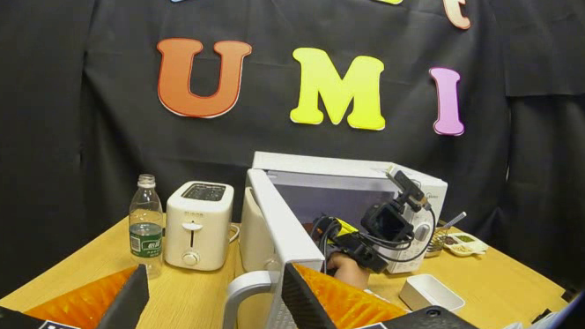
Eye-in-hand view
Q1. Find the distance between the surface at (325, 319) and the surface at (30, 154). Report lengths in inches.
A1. 32.7 in

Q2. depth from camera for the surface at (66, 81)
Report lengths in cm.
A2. 58.9 cm

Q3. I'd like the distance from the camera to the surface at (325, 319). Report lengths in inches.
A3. 3.8 in

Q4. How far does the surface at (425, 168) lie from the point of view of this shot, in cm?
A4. 99.8 cm

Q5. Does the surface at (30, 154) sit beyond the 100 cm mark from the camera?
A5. No

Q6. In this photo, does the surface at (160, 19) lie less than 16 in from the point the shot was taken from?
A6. No

